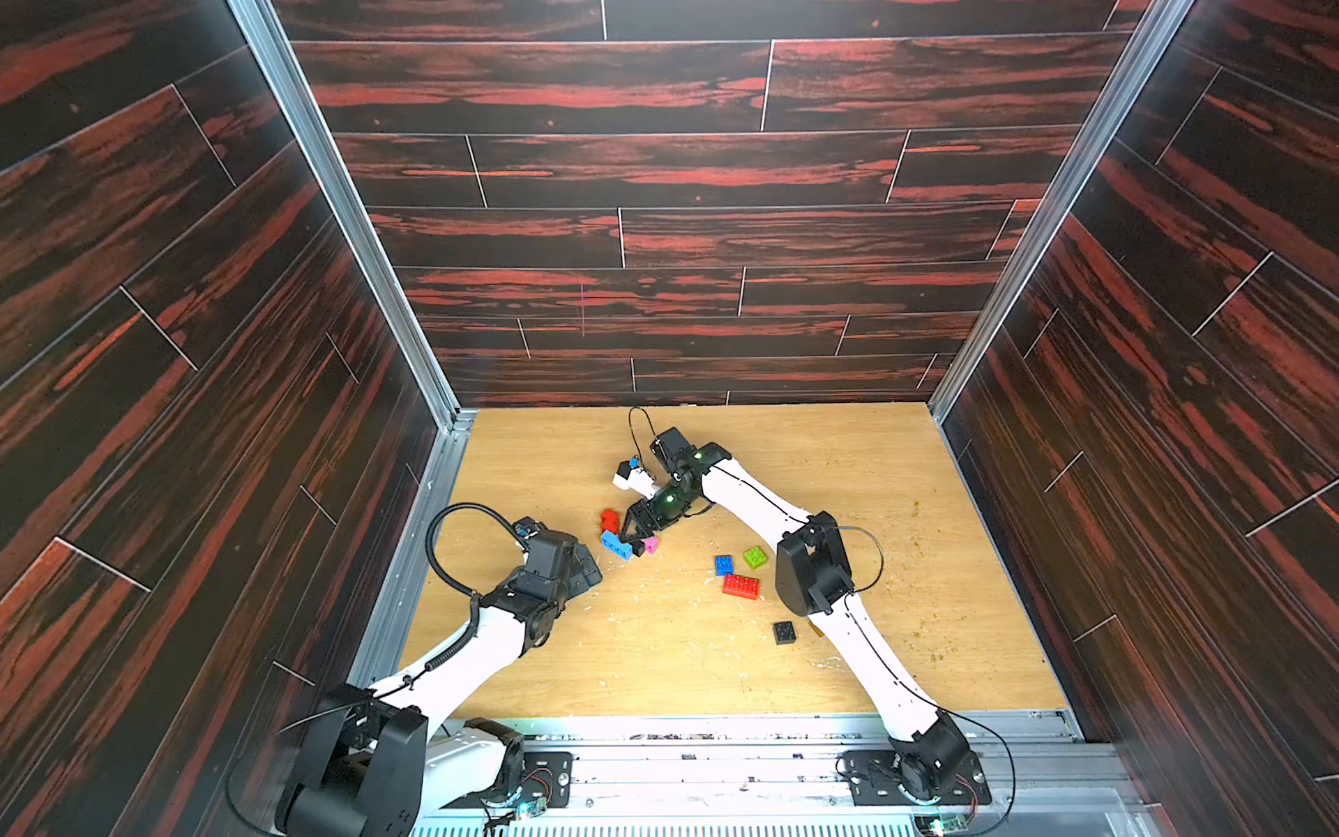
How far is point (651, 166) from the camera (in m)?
0.81
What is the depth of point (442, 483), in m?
1.13
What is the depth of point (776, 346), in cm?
110.1
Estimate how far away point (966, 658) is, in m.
0.87
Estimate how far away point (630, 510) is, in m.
0.93
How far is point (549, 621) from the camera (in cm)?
65.9
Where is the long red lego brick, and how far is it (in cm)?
(738, 586), 93.1 cm
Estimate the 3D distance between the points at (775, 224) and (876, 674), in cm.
73.2
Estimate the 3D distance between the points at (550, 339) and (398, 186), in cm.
36.6
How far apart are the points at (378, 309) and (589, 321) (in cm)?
40.3
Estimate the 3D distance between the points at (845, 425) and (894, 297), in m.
0.31
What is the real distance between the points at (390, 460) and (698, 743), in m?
0.79
